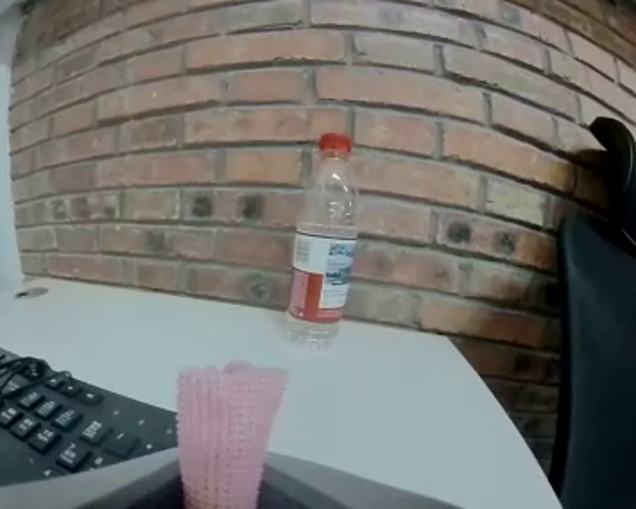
Between pixel column 291, row 436 and pixel column 285, row 273, the more distant from the lens is pixel column 285, row 273.
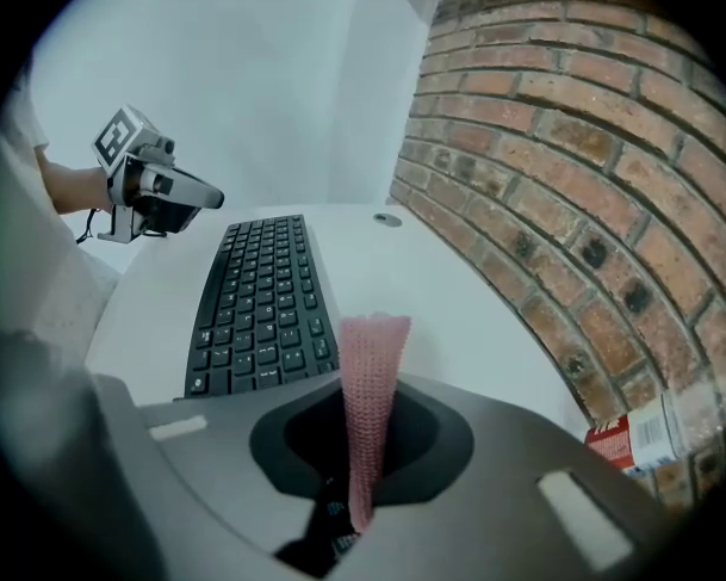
Between pixel column 290, row 233 and pixel column 247, row 352, the more distant from the lens is pixel column 290, row 233.
